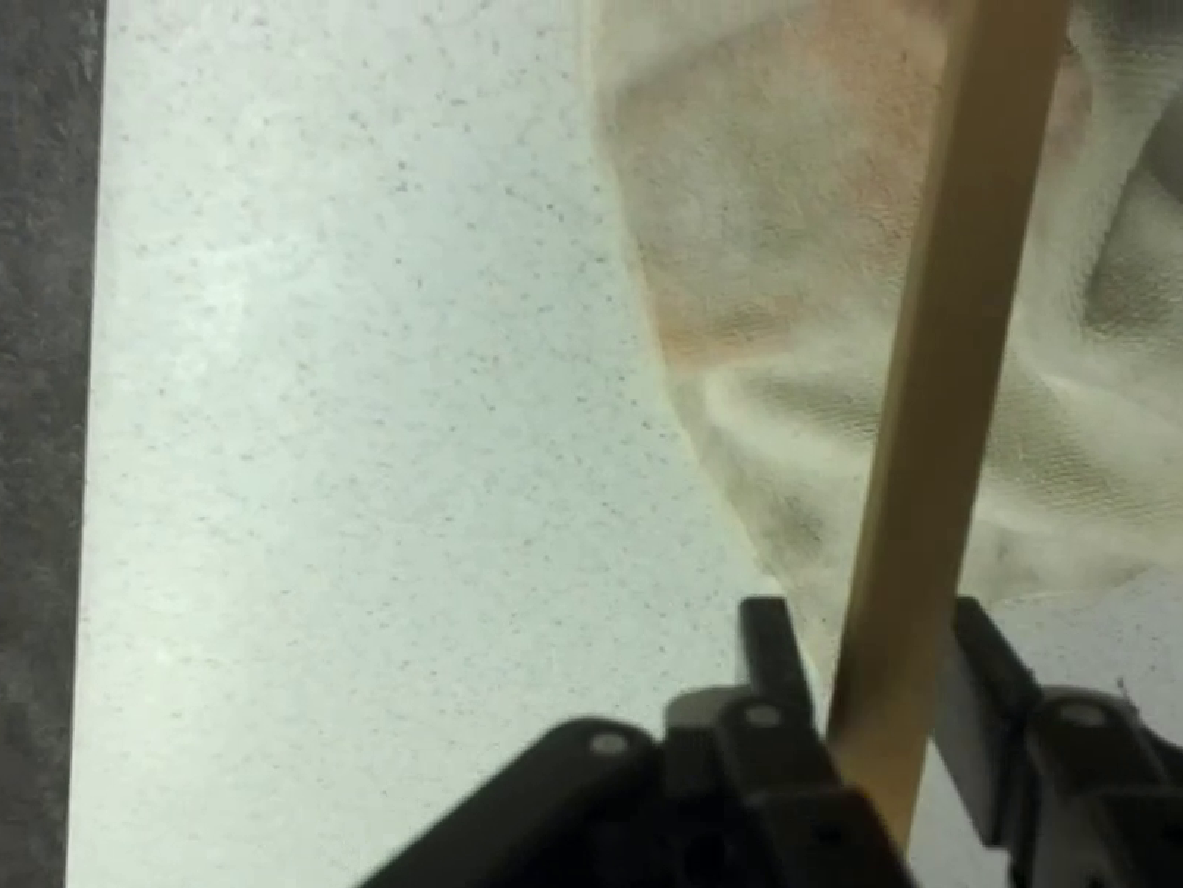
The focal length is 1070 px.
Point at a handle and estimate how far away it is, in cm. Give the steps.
Pixel: (947, 336)
Edge pixels: (884, 409), (988, 427)
Span in pixels = √((988 − 884)² + (427 − 409)²) = 106 px
Physical span ≈ 1.5 cm
Depth = focal length × physical span ÷ span in pixels = 1070 × 1.5 ÷ 106 = 15.1 cm
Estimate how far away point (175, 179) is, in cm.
28.1
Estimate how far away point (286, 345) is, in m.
0.312
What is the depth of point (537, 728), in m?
0.419
